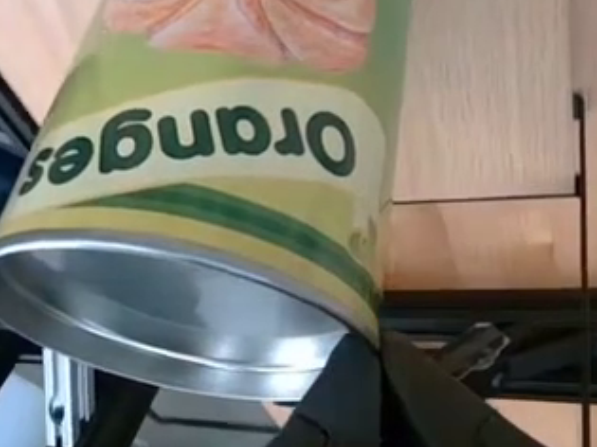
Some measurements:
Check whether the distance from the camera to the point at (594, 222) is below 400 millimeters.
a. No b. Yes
b.
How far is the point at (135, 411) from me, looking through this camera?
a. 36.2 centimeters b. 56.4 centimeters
a.
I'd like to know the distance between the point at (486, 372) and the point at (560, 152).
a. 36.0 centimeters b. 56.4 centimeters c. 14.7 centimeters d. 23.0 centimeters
c.
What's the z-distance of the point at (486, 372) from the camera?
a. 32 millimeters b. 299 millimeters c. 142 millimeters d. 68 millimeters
b.
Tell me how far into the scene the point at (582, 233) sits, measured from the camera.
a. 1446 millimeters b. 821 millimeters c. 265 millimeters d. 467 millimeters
c.
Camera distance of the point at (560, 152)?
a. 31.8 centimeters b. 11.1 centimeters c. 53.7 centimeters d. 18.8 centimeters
d.
